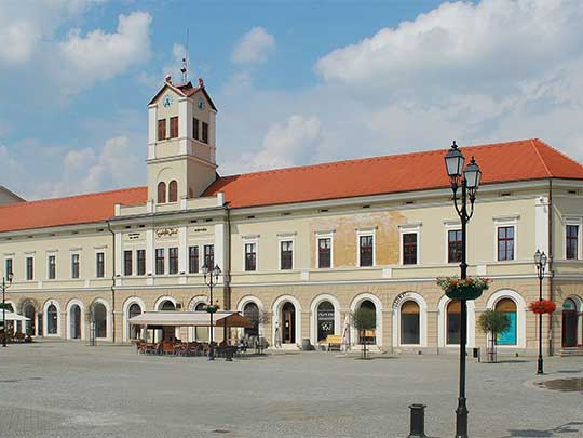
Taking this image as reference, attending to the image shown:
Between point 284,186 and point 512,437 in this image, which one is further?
point 284,186

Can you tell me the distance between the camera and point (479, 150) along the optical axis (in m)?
41.8

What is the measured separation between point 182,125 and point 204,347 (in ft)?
55.1

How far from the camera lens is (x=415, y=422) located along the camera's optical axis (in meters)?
13.7

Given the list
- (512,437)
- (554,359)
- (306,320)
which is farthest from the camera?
(306,320)

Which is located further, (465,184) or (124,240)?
(124,240)

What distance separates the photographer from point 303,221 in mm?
44686

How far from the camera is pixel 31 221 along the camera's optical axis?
59.0m

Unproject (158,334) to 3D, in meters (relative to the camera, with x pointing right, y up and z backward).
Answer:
(-8.81, -7.63, -49.65)

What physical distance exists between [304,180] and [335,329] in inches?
392

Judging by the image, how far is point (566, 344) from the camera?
37148mm

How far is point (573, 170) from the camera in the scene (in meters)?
38.8

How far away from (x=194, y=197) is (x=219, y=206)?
323 centimetres

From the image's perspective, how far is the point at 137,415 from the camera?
17.0 meters

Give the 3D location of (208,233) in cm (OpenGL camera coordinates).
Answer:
(-529, -90, -4811)

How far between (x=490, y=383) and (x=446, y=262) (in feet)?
50.5

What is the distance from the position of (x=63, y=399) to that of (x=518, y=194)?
25.8 m

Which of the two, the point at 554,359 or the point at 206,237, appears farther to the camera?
the point at 206,237

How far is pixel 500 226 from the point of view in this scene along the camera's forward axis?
125 ft

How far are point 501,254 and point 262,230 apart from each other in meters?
14.9

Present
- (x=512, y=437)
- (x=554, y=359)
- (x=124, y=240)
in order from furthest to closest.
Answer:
1. (x=124, y=240)
2. (x=554, y=359)
3. (x=512, y=437)

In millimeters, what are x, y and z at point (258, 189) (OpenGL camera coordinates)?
(-2117, 1875, -48319)

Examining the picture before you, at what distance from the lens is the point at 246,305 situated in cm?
4673
